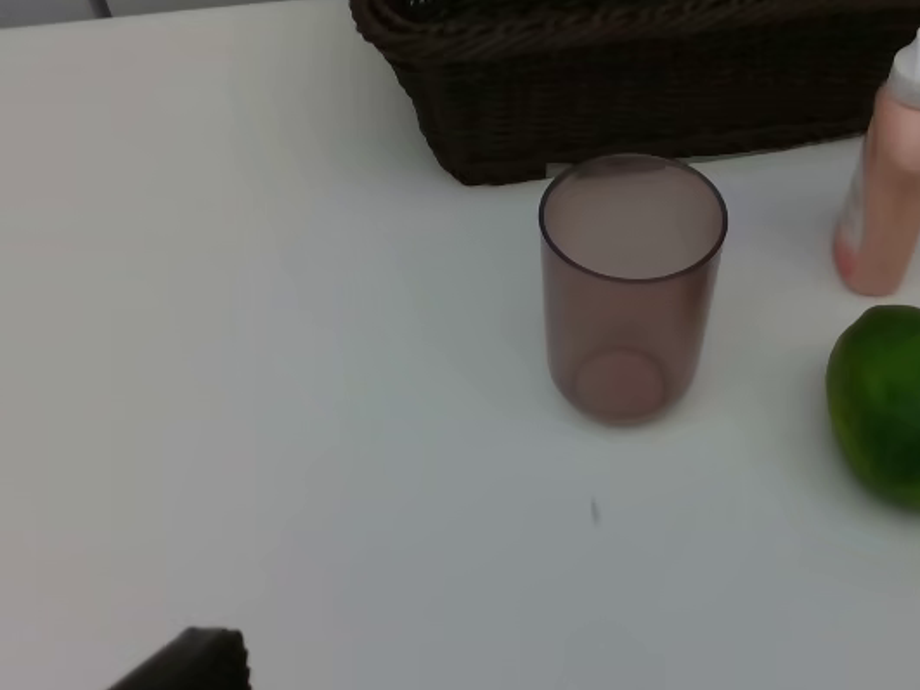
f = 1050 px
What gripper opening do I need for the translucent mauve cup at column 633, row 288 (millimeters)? Something like 66 mm.
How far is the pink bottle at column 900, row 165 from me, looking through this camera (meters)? 0.448 m.
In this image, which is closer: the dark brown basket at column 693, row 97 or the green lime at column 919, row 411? It's the green lime.
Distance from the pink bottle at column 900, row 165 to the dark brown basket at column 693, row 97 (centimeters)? About 12.1 cm apart.
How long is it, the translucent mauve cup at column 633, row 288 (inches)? Somewhere around 4.6 in.
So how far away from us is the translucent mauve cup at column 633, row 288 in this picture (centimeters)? About 39.1 cm.
